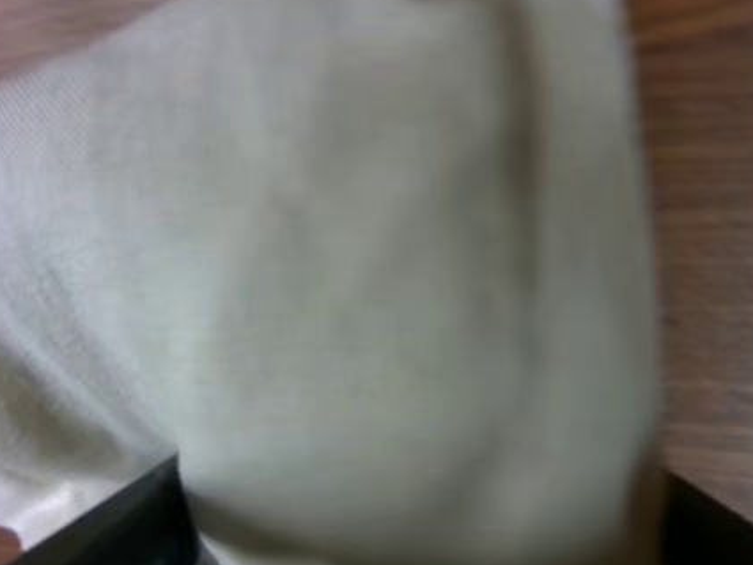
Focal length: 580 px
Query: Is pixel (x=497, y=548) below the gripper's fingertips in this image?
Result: yes
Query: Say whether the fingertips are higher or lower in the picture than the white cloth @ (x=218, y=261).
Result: lower
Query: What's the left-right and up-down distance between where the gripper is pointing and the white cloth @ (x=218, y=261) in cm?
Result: 4 to the left / 2 up
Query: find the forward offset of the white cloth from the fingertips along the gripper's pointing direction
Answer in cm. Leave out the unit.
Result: 4
